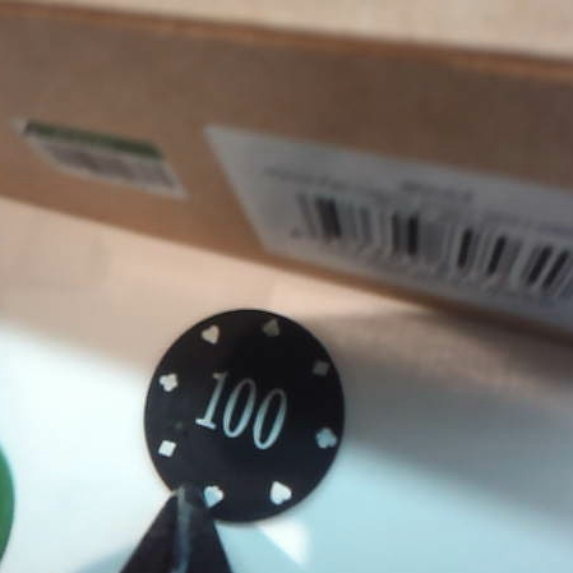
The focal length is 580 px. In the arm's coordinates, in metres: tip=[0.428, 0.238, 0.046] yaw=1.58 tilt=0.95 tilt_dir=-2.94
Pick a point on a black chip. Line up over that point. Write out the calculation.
Black chip: pixel (244, 414)
Where the gripper would land: (207, 500)
Gap right in the picture ≈ 0.007 m
Gap up in the picture ≈ 0.016 m
Picture right, in the arm's axes = (cos(yaw), sin(yaw)) = (cos(1.58), sin(1.58)) = (-0.009, 1.000)
Picture up, in the arm's axes = (-sin(yaw), cos(yaw)) = (-1.000, -0.009)
Move = gap right × picture right + gap up × picture up = 0.007 × (-0.009, 1.000) + 0.016 × (-1.000, -0.009) = (-0.016, 0.007) m
New position = tip + move = (0.428, 0.238) + (-0.016, 0.007) = (0.412, 0.245) m
Distance to move = √((-0.016)² + 0.007²) = 0.017 m
Already lined up (within 0.02 m)? 0.017 < 0.02, so yes
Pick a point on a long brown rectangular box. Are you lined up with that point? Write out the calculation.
Long brown rectangular box: pixel (81, 84)
Where the gripper would land: (207, 500)
Gap right in the picture ≈ -0.001 m
Gap up in the picture ≈ 0.049 m
Picture right, in the arm's axes = (cos(yaw), sin(yaw)) = (cos(1.58), sin(1.58)) = (-0.009, 1.000)
Picture up, in the arm's axes = (-sin(yaw), cos(yaw)) = (-1.000, -0.009)
Move = gap right × picture right + gap up × picture up = -0.001 × (-0.009, 1.000) + 0.049 × (-1.000, -0.009) = (-0.049, -0.001) m
New position = tip + move = (0.428, 0.238) + (-0.049, -0.001) = (0.379, 0.237) m
Distance to move = √((-0.049)² + (-0.001)²) = 0.049 m
Lined up (within 0.02 m)? 0.049 ≥ 0.02, so no
